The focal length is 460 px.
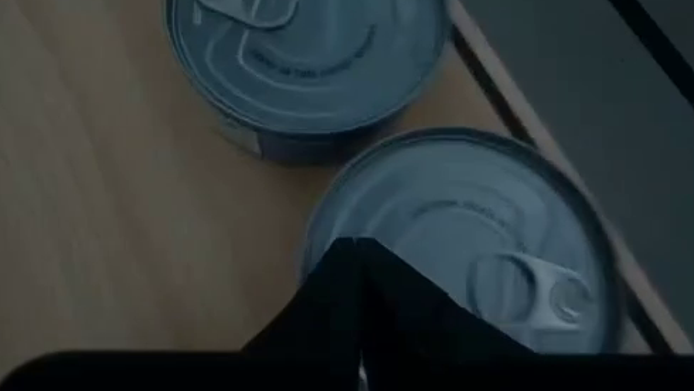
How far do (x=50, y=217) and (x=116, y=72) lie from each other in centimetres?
5.5

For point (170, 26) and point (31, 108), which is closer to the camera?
point (170, 26)

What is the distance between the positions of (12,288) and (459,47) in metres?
0.177

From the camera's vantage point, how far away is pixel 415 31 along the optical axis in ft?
0.449

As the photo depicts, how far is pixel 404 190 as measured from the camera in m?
0.133

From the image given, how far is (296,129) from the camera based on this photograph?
0.128 m

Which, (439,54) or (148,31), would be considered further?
(148,31)

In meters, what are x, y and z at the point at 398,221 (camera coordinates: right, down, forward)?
(0.014, 0.007, 0.131)

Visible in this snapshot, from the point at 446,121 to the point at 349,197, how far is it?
0.182 ft

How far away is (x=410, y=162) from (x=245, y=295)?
6.7 centimetres

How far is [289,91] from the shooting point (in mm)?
132

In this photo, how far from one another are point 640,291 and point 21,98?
227mm

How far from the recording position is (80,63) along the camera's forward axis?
0.157m

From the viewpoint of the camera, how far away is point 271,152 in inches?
5.72

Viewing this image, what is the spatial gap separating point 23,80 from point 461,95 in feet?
0.519

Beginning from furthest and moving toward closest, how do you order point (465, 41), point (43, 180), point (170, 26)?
1. point (465, 41)
2. point (43, 180)
3. point (170, 26)

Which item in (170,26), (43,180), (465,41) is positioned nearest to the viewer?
(170,26)

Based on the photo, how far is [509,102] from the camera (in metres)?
0.173

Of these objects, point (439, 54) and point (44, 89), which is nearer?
point (439, 54)

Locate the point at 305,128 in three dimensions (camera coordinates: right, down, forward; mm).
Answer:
(-12, -19, 129)

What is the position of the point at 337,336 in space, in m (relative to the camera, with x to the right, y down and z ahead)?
(-0.001, 0.019, 0.062)

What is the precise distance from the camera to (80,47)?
0.518 ft

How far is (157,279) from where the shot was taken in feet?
0.473
